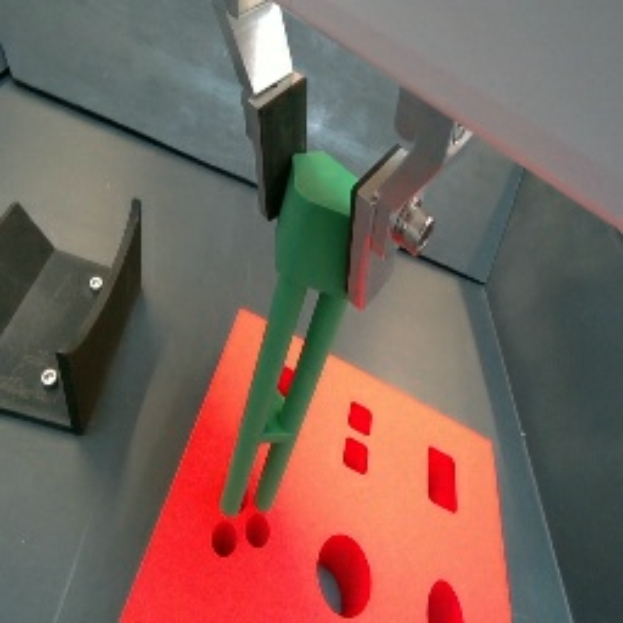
How far from the camera would you say the spot at pixel (590, 322) is? Reply in plain English. -> Somewhere near 0.386 metres.
The spot at pixel (76, 315) — depth? Reply in plain English. -> Roughly 0.310 metres from the viewpoint.
Please estimate how far the spot at pixel (302, 327) lies from the spot at pixel (30, 356). Reply in plain English. -> Approximately 0.231 metres.
How far from the camera would you say the spot at pixel (30, 356) is? Reply in plain English. -> Its depth is about 0.282 metres.
I need the depth offset of the spot at pixel (315, 42) relative to the spot at pixel (302, 327), please. Reply in plain English. -> Looks like 0.093 metres.
